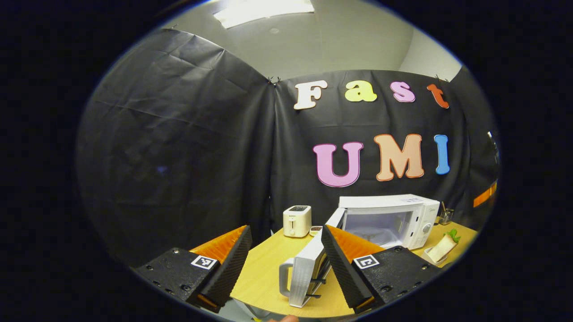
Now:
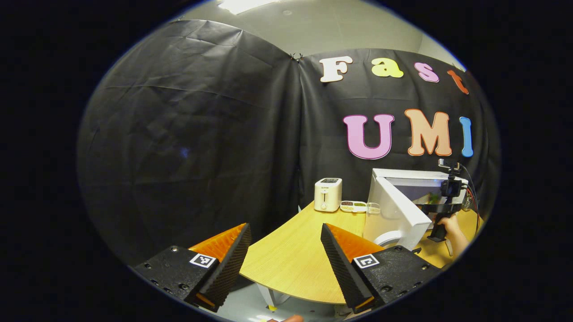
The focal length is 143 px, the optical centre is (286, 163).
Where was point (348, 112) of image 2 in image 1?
[319, 141]
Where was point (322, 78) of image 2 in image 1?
[295, 105]
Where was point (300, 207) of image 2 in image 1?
[272, 231]
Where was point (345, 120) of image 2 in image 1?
[315, 149]
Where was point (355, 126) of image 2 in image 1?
[324, 155]
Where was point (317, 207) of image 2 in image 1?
[286, 233]
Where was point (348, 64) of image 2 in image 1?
[322, 89]
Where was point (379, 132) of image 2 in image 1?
[348, 160]
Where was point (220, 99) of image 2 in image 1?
[192, 128]
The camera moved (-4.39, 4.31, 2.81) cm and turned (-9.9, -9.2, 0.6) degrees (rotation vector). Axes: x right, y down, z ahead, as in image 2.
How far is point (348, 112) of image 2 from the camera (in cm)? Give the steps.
In image 1: (319, 141)
Lens distortion: too large to triangulate
Estimated depth ≈ 76.8 cm
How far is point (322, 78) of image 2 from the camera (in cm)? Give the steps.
In image 1: (295, 105)
Lens distortion: too large to triangulate
Estimated depth ≈ 86.2 cm
